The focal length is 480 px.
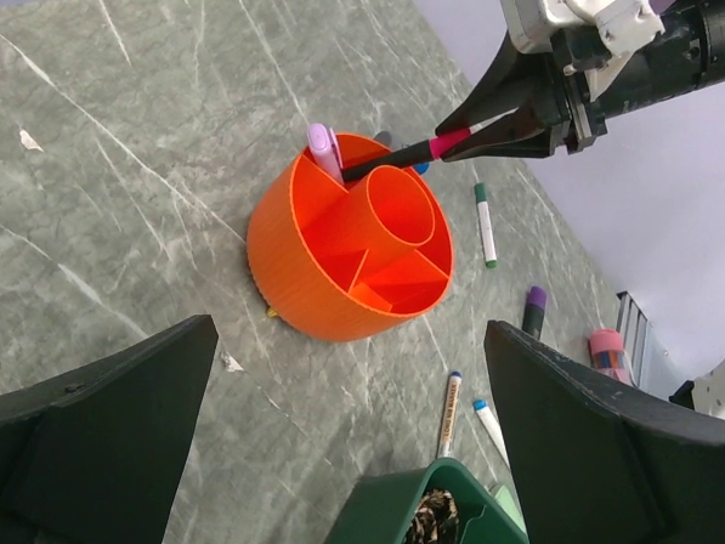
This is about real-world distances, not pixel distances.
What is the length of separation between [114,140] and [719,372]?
63.1cm

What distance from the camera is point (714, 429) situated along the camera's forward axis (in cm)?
6.6

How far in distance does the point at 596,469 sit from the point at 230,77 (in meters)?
0.442

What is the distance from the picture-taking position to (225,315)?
0.350 m

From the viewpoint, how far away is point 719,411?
1.683ft

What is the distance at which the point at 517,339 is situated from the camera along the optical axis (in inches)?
4.76

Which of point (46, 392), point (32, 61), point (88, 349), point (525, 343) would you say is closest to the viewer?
point (46, 392)

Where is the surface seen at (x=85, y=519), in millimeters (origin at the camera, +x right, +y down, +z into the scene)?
(-49, 43, 83)

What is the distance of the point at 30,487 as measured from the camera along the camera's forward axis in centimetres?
6.9

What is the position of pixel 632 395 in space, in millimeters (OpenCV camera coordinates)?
(50, 23, 87)

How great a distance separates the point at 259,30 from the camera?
47.8cm

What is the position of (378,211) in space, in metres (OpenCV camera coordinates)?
(0.012, -0.047, 0.372)

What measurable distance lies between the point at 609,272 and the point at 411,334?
548 millimetres

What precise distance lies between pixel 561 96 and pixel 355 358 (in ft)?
0.851

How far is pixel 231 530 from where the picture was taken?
0.302 meters

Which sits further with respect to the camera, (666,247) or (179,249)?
(666,247)

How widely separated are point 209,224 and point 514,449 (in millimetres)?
305

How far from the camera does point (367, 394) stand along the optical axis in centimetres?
40.7

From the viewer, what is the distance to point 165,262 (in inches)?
13.21

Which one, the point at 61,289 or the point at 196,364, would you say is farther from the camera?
the point at 61,289

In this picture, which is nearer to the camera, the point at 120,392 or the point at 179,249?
the point at 120,392

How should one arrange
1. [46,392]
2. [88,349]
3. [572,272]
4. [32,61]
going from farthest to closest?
1. [572,272]
2. [32,61]
3. [88,349]
4. [46,392]

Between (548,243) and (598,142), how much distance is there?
17.6 cm
